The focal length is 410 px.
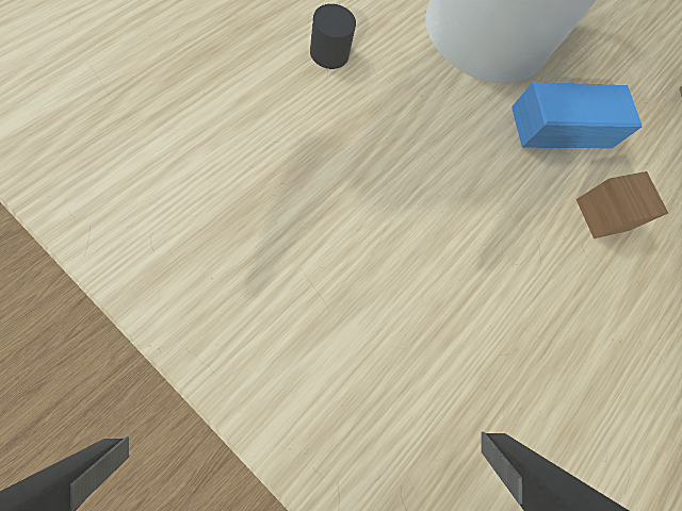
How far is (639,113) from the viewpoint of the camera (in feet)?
0.91

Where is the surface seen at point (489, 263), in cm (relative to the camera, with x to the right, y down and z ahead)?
(8.2, 0.4, 22.3)

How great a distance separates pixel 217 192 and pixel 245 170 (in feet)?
0.06

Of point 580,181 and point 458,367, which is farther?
point 580,181

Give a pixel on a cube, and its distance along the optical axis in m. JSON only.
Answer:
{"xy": [621, 204], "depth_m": 0.217}

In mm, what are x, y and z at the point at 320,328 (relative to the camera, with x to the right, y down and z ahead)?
(-10, 36, 198)

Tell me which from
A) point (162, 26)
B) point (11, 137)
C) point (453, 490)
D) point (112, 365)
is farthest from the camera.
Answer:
point (112, 365)

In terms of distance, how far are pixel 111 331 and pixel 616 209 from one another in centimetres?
91.6

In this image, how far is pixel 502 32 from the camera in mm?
230

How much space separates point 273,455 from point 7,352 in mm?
908

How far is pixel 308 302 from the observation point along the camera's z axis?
7.93 inches

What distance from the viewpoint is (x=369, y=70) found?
0.25 m

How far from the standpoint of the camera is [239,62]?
240 millimetres

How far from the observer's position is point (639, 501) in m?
0.20

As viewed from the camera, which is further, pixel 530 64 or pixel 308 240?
pixel 530 64

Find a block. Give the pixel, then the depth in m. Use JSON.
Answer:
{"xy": [574, 115], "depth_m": 0.232}

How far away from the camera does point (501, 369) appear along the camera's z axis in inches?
8.09

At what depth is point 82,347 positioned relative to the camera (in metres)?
0.84

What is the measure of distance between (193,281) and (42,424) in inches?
33.00

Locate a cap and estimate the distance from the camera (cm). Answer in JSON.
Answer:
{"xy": [331, 35], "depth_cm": 22.6}
